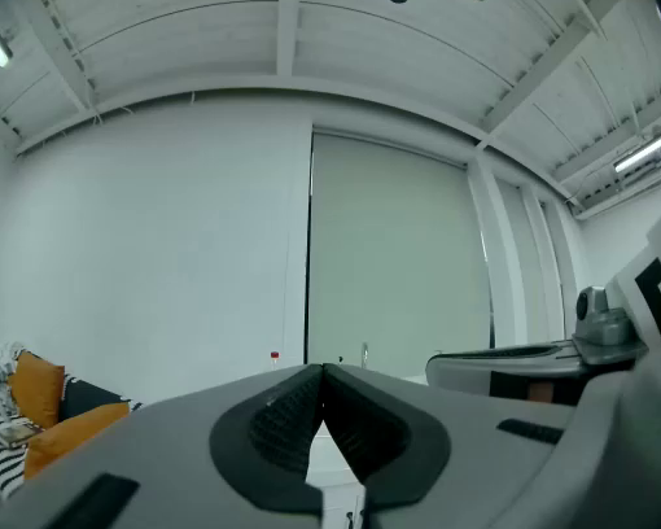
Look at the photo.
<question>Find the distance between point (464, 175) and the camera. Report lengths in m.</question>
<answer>1.729</answer>
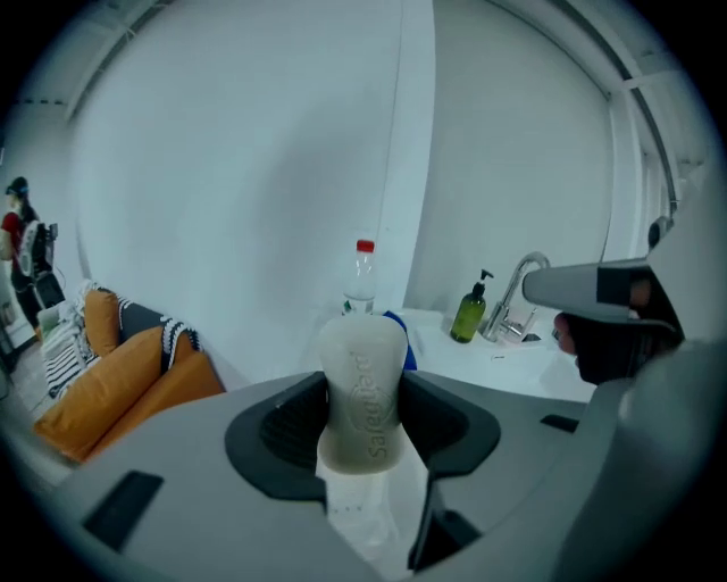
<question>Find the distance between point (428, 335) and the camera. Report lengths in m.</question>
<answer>0.430</answer>
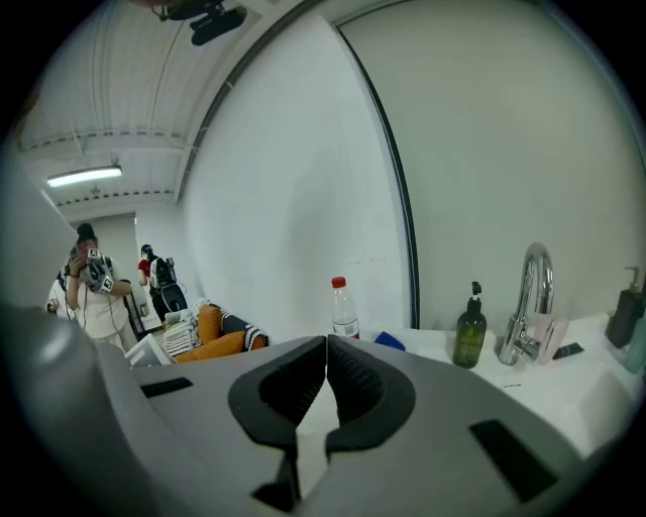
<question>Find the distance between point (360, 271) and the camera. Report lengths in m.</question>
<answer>0.440</answer>
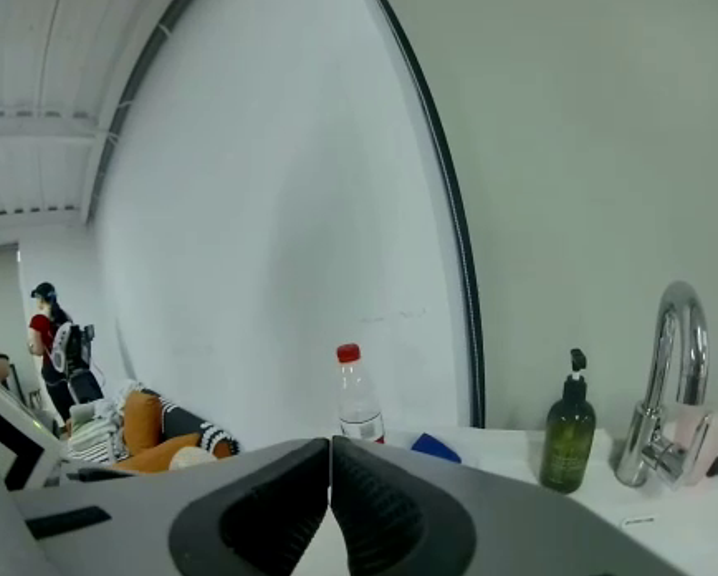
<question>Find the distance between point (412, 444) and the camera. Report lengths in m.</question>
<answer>0.393</answer>
